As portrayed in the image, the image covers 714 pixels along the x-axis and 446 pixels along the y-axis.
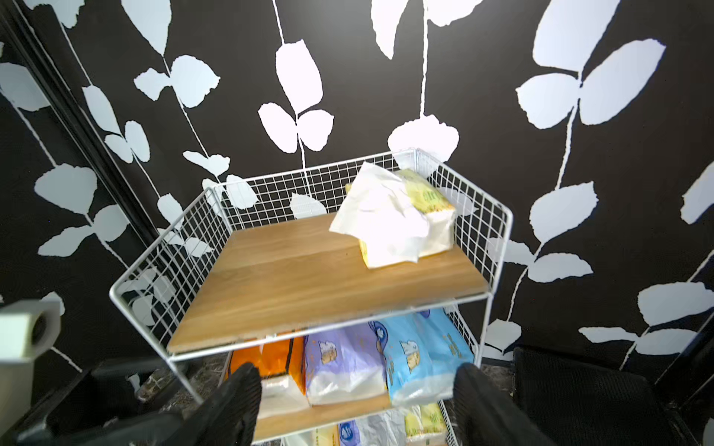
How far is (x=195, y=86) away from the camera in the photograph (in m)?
0.447

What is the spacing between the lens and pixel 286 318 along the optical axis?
0.744 feet

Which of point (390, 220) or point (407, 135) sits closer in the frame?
point (390, 220)

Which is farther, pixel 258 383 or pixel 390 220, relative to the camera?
pixel 390 220

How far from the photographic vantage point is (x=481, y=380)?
0.255ft

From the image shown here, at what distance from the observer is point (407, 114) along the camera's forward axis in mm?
379

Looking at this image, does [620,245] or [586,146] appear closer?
[586,146]

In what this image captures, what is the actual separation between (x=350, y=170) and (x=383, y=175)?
0.579 ft

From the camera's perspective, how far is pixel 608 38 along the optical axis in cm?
28.3

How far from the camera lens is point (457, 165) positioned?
396 millimetres

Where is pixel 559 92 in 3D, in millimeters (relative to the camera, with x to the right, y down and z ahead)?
(264, -163, 318)

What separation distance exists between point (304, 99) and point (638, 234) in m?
0.556

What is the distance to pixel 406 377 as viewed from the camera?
288 mm

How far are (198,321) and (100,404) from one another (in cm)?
9.2

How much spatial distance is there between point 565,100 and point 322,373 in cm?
44.4

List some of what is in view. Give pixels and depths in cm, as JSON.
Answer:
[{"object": "orange pack", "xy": [270, 355], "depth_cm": 30.8}]

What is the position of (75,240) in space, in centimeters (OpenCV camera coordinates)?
(-62.6, 2.2, 56.1)

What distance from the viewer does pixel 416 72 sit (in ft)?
1.140
